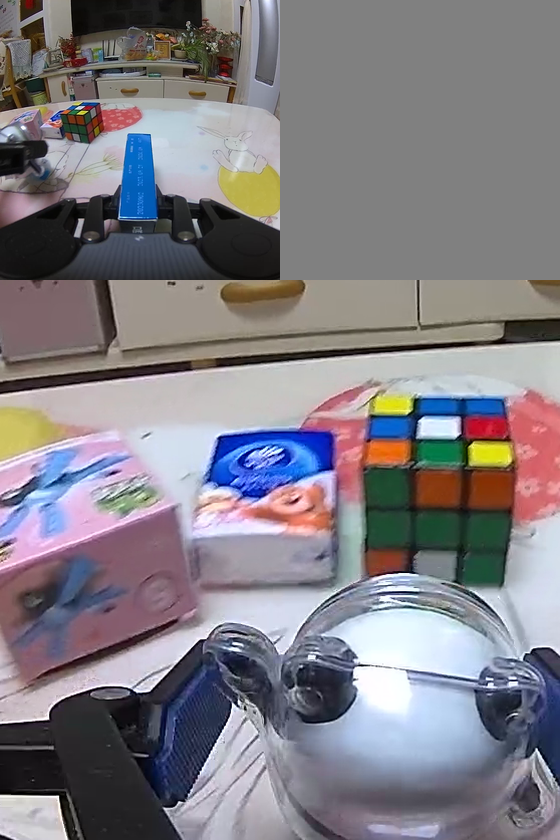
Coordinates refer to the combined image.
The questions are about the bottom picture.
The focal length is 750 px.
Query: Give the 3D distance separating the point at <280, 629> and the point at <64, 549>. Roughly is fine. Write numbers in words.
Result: Seven centimetres.
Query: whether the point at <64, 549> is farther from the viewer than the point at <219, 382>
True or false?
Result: False.
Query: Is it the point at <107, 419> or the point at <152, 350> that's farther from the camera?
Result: The point at <152, 350>.
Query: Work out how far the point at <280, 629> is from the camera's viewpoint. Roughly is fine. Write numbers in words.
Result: Twenty-two centimetres.
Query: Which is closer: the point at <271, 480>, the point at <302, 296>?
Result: The point at <271, 480>.
